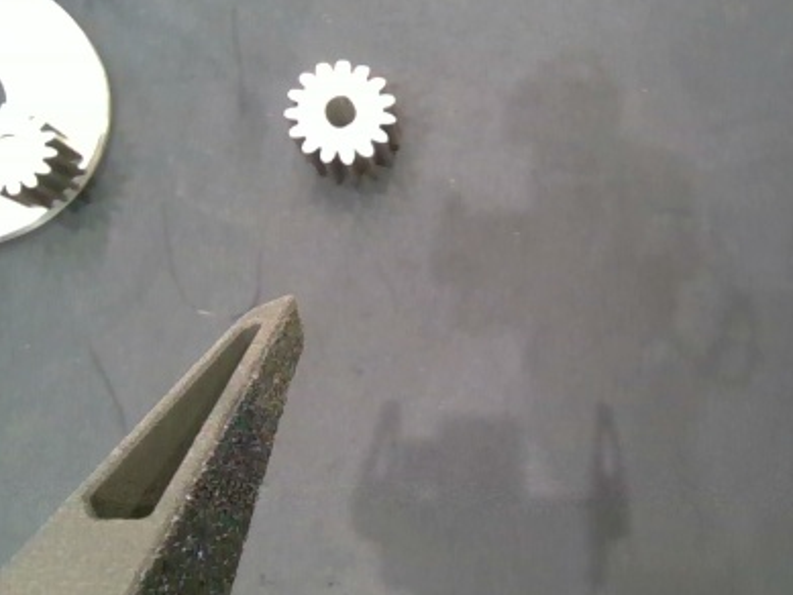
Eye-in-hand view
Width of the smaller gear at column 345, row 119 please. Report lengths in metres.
I'd put it at 0.051 meters.

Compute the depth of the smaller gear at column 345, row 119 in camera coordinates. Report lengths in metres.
Maybe 0.317 meters.

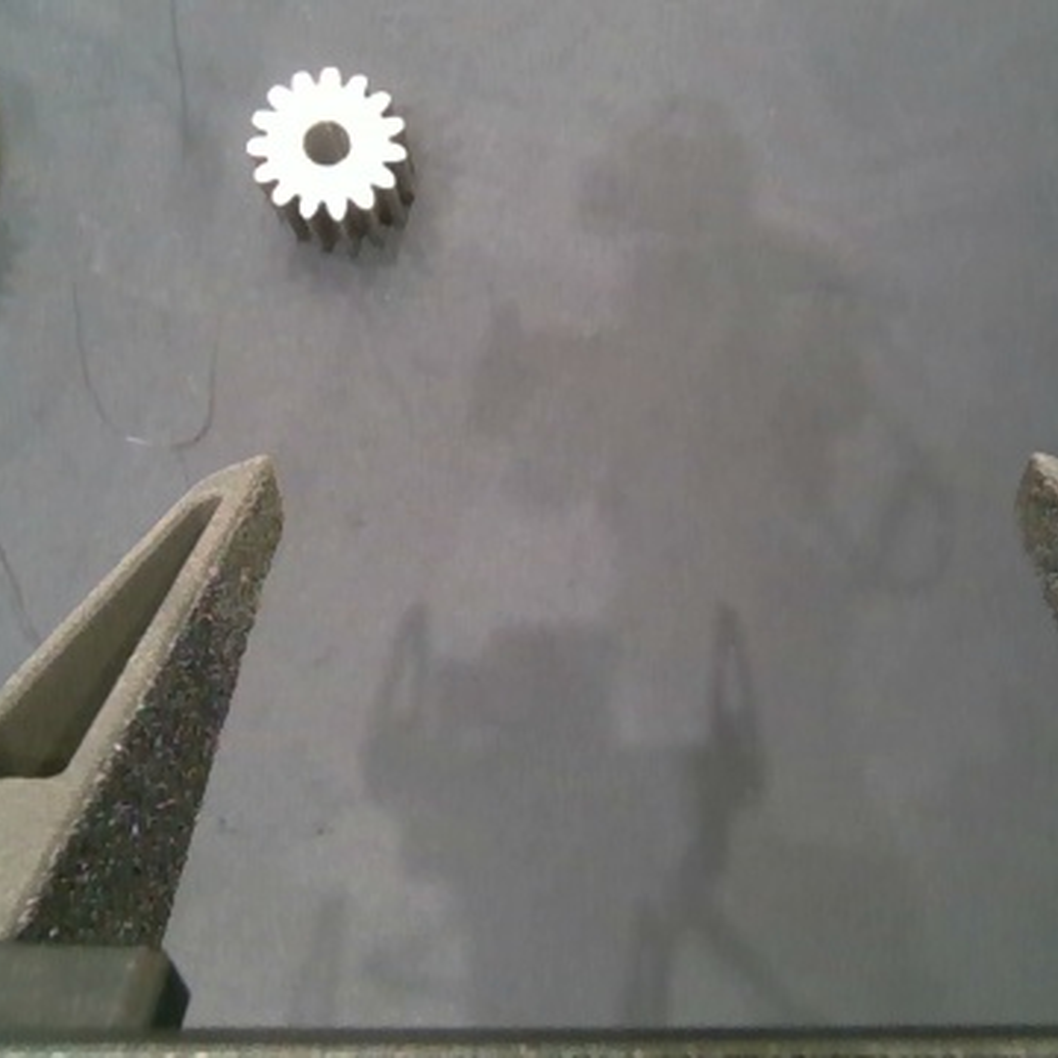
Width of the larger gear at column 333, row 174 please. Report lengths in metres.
I'd put it at 0.049 meters.

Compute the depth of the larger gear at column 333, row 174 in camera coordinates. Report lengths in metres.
Maybe 0.302 meters.

